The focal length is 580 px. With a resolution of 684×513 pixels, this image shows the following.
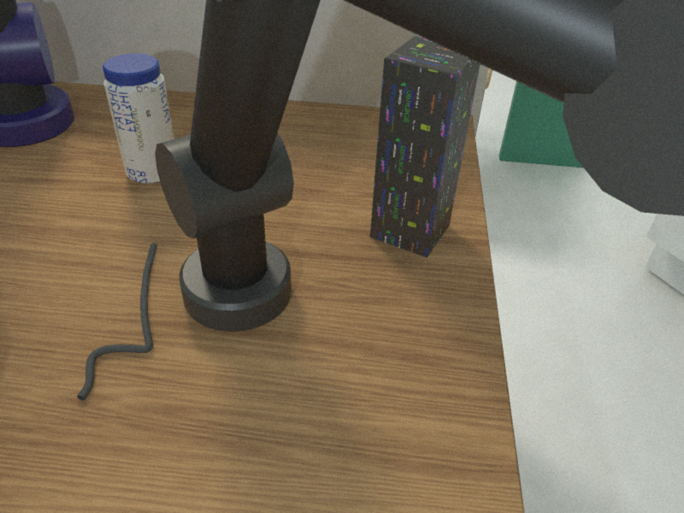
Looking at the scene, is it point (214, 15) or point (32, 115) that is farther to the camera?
point (32, 115)

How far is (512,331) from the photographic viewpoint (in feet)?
4.589

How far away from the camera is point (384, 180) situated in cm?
58.6

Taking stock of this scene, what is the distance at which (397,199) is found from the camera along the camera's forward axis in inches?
23.27

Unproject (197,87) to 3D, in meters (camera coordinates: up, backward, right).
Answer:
(0.109, -0.375, -0.093)

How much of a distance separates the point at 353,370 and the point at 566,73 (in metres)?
0.332

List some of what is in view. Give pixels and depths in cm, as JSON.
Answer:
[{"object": "jar", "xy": [138, 112], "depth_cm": 64.0}, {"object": "box", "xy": [420, 143], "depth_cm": 54.0}]

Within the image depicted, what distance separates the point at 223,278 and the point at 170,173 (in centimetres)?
10.6

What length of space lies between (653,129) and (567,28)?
48 mm

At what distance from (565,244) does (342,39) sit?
3.582 ft

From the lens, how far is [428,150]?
0.541m

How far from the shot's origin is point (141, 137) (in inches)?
25.95

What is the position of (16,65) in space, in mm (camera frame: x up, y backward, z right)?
(236, -715, -401)

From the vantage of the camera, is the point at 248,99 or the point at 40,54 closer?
the point at 248,99

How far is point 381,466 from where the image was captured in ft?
1.410

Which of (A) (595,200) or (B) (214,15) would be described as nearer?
(B) (214,15)

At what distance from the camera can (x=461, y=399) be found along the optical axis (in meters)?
0.478

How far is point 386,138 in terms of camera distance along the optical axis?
1.825 ft
